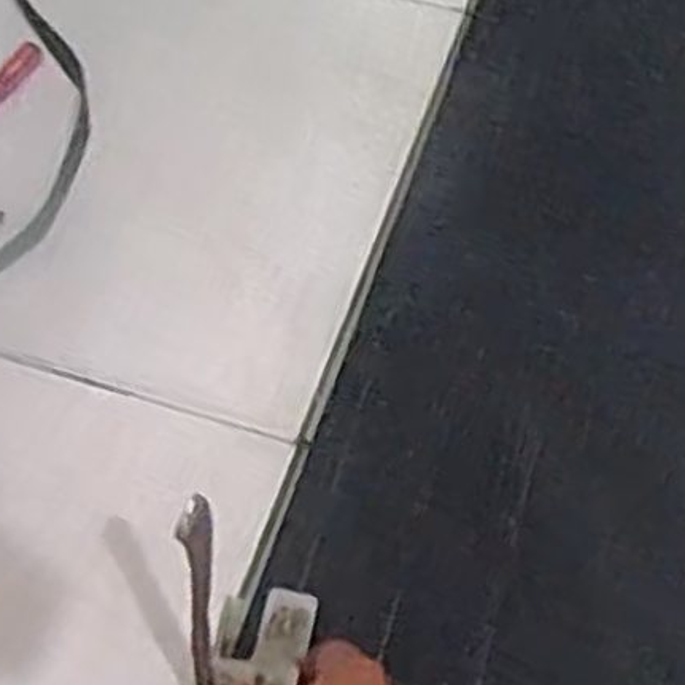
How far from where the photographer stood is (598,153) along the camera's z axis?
0.73m

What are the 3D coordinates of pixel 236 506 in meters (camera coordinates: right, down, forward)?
(-0.061, 0.094, 0.655)

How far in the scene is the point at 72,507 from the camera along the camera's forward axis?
2.178 feet

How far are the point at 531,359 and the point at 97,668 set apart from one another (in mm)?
300

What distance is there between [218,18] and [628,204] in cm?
37.0

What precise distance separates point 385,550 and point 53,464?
206mm

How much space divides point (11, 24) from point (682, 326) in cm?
56.7

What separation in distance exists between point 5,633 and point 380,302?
0.941ft

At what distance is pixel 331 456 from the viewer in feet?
2.16

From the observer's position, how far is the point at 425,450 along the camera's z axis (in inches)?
25.75

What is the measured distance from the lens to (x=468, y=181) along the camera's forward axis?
0.72 metres

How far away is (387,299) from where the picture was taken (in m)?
0.69

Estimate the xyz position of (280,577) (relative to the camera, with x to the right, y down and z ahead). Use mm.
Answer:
(-34, 128, 624)

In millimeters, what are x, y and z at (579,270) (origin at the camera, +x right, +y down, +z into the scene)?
(149, -45, 686)

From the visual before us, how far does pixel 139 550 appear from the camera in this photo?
2.154 ft

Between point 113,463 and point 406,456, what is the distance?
17.6cm

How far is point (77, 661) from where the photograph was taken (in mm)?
625

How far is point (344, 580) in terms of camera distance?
0.62 metres
